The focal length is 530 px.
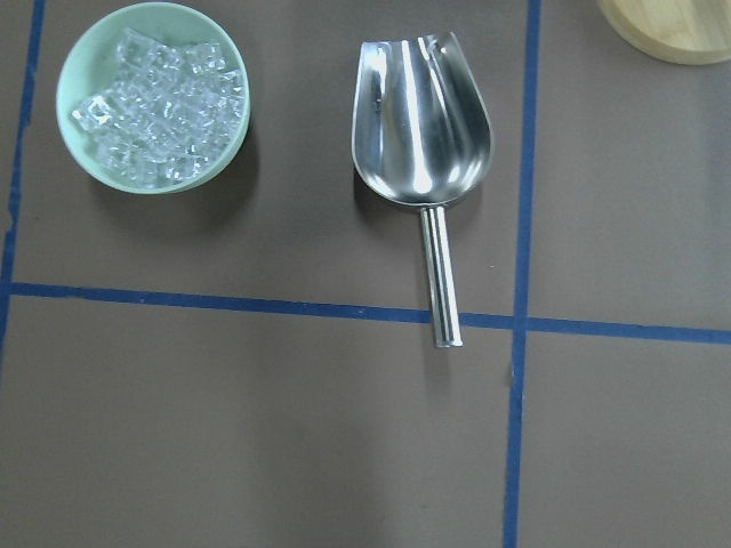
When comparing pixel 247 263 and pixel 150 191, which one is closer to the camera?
pixel 150 191

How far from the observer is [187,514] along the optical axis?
396 mm

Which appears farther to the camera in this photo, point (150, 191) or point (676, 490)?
point (676, 490)

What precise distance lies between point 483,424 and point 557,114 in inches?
9.49

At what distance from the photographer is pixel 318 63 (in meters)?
0.42

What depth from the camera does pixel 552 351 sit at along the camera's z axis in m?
0.39

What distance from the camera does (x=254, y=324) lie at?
0.40 m

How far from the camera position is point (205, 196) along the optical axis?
0.41 metres

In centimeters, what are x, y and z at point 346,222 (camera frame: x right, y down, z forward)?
(-1.6, -3.9, 40.6)

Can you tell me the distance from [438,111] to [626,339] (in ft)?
0.72

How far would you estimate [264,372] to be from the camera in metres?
0.40

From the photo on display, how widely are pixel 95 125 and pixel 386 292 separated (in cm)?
24.2

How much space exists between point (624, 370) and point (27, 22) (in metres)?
0.55

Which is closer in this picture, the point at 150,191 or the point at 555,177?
the point at 150,191

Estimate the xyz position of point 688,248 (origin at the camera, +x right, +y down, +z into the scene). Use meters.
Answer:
(0.239, -0.018, 0.392)

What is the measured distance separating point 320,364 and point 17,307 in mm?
244

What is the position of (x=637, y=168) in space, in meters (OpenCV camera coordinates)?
(0.204, -0.078, 0.398)

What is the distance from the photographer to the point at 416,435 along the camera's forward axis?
392mm

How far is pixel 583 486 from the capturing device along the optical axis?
0.38 meters

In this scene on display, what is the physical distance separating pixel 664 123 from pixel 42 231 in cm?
48.9

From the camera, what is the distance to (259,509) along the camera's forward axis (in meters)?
0.39
